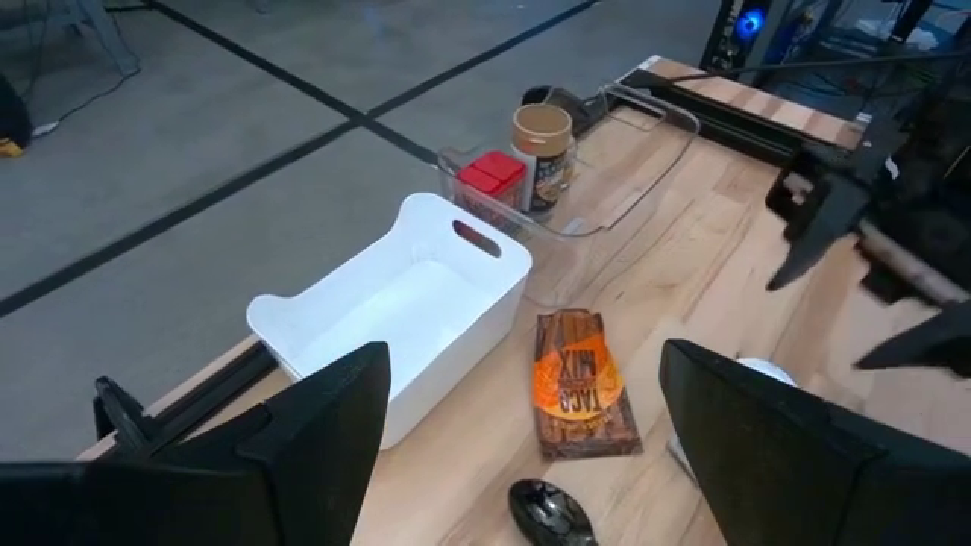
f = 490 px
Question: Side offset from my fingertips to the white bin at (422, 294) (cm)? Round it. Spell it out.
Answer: Seven centimetres left.

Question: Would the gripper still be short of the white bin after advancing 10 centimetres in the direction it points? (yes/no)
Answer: Yes.

